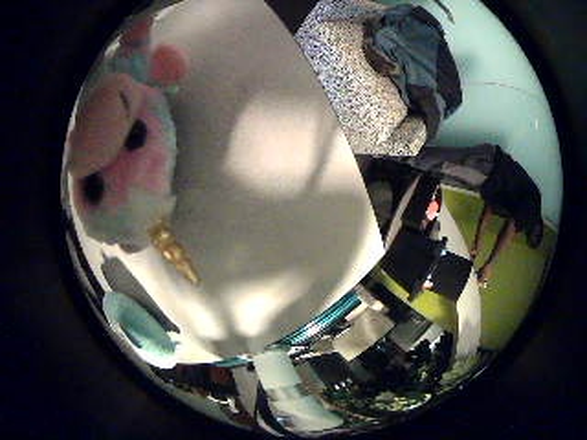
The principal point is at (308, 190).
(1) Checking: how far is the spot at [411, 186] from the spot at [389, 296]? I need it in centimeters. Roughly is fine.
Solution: I get 160 cm.
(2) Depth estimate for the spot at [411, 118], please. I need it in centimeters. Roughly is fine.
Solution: It's 63 cm away.
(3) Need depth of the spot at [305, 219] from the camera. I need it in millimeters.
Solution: Somewhere near 118 mm.
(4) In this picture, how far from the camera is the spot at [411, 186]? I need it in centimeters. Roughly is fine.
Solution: 77 cm, roughly.
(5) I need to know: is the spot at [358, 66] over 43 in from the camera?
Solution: no
